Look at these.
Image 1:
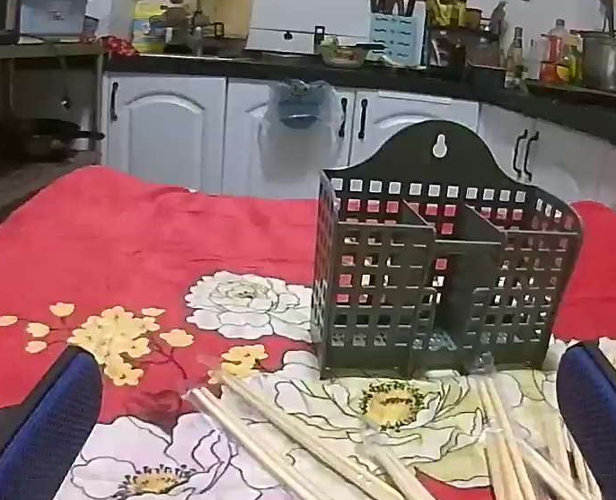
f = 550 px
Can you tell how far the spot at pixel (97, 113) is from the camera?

Somewhere near 1695 millimeters.

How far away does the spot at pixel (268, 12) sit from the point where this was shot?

I'd estimate 2136 millimeters.

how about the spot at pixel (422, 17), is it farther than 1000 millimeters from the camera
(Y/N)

Y

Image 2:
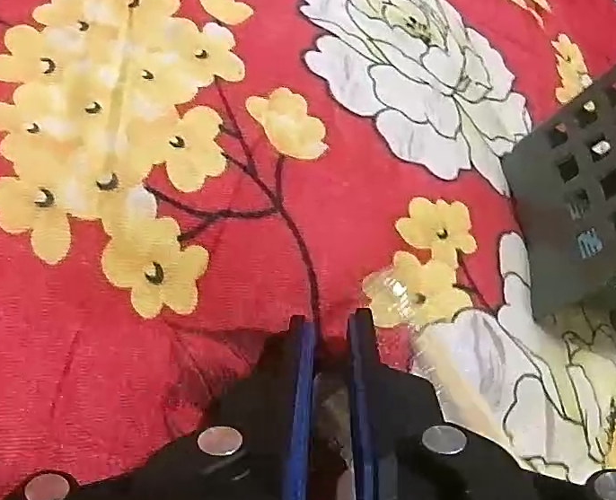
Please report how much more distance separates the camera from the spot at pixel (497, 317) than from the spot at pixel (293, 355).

Roughly 49 millimeters.

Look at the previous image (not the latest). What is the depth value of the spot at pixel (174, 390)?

323 millimeters, roughly.

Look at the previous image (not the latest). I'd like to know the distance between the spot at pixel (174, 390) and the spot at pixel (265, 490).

Around 100 millimeters.

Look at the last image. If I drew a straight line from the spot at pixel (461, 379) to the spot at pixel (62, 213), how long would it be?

Close to 103 millimeters.

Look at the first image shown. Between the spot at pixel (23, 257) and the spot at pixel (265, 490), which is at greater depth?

Looks like the spot at pixel (23, 257).

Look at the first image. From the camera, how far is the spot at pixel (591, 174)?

Maybe 973 millimeters.

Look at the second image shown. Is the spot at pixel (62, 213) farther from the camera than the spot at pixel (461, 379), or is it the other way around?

The farther one is the spot at pixel (461, 379).

